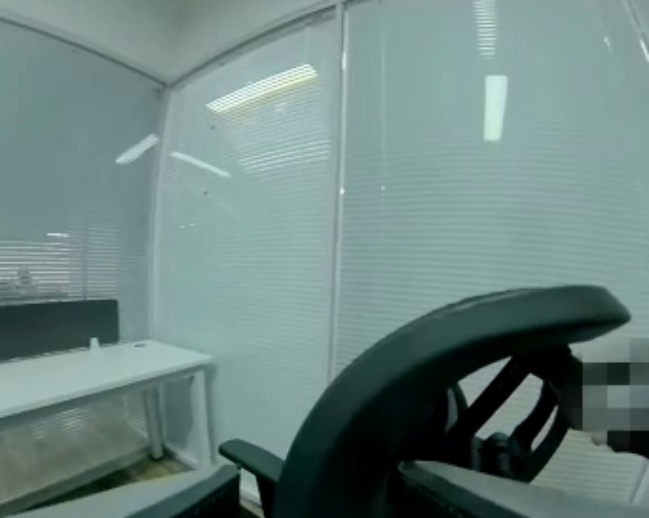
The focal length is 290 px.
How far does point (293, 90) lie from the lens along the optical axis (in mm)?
1274

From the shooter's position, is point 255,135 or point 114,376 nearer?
point 114,376

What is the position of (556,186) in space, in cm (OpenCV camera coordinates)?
(73.2, -26.5, 78.9)

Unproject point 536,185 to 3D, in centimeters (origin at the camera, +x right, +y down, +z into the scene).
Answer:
(67.0, -26.7, 81.9)

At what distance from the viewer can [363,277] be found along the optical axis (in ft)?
3.373

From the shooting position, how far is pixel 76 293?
3.938ft

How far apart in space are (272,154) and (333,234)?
0.486 m

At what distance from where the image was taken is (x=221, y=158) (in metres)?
1.415

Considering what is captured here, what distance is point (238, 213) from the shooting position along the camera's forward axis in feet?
4.332

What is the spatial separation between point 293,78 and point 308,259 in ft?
2.826

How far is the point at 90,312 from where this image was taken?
4.014 ft

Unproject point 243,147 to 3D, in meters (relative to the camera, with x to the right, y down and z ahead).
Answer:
(-0.378, -0.544, 1.356)

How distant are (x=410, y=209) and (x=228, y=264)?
831 mm

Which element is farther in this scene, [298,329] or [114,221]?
[114,221]

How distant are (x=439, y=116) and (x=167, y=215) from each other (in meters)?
1.442

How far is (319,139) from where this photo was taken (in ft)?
3.870

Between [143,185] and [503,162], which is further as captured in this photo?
[143,185]

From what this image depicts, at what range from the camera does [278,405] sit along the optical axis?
111.6cm

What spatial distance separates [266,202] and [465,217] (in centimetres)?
79.6

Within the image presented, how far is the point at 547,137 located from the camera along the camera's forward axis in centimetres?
81.5

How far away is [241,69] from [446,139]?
1151 mm

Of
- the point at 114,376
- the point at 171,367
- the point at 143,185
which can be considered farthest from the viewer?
the point at 143,185

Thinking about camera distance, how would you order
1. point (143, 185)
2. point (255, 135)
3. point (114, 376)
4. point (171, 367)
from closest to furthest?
point (114, 376)
point (171, 367)
point (255, 135)
point (143, 185)
